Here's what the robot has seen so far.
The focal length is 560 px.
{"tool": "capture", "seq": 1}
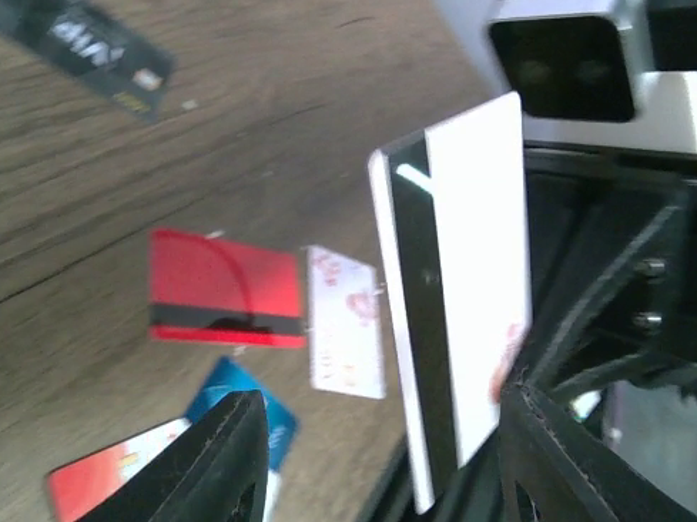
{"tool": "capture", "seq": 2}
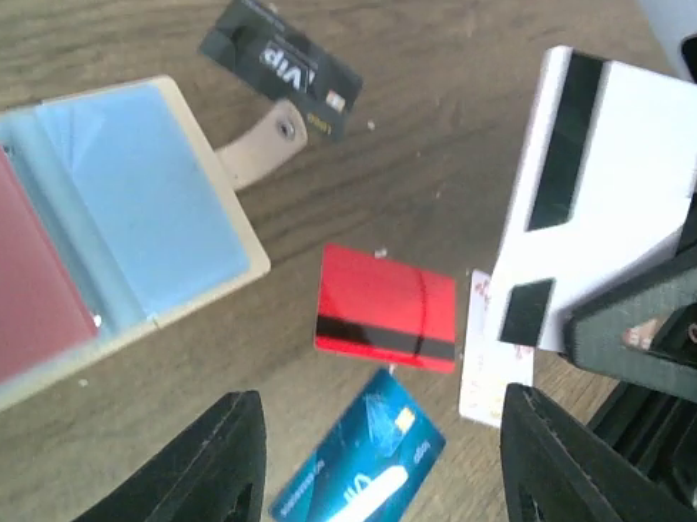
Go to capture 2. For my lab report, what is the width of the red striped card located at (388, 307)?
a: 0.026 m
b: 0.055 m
b
